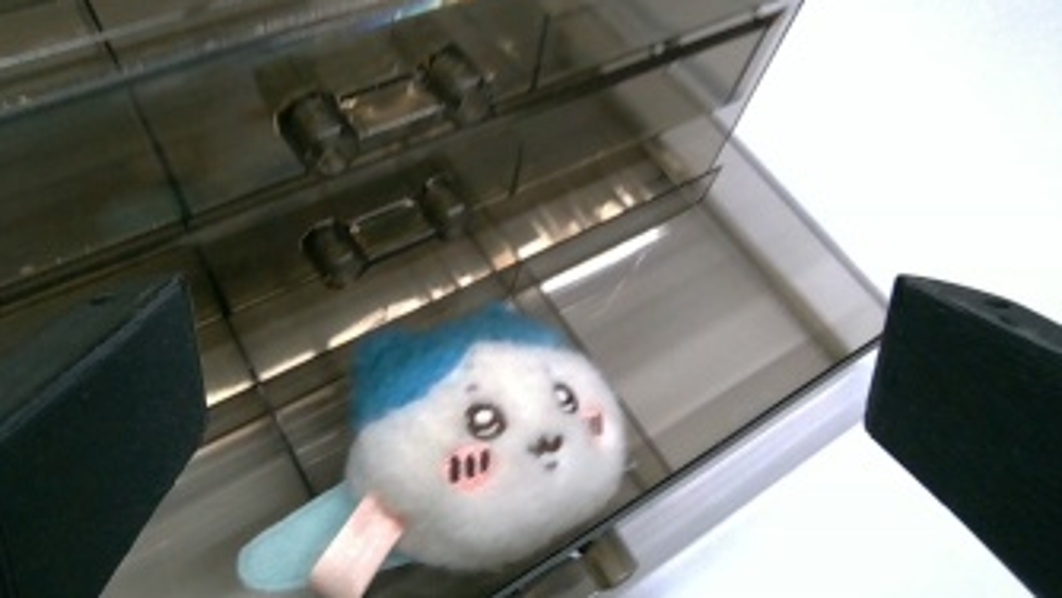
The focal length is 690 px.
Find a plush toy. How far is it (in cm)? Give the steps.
Position in the image: (488, 453)
Edges: (385, 333), (451, 566)
Size in the image = √((451 - 385)² + (566 - 333)²) = 242 px
Real size ≈ 4.9 cm
Distance = focal length × real size / size in the image = 690 × 4.9 / 242 = 14.0 cm
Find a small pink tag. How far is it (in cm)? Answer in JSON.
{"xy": [357, 555], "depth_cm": 12.7}
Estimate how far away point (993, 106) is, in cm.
26.4
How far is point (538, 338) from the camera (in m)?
0.150
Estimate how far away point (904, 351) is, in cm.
8.7
